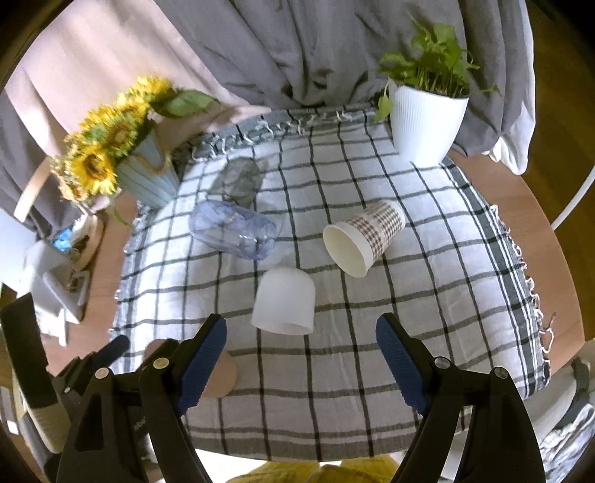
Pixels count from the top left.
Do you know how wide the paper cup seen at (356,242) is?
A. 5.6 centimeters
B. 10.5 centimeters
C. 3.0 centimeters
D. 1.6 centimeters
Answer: A
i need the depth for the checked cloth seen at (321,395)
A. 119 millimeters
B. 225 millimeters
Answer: B
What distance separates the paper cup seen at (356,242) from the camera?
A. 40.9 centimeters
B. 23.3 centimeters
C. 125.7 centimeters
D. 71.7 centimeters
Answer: B
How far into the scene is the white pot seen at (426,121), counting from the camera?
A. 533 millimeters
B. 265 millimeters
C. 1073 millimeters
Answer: B
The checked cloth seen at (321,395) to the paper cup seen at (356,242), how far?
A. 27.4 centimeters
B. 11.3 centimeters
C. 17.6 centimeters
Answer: C
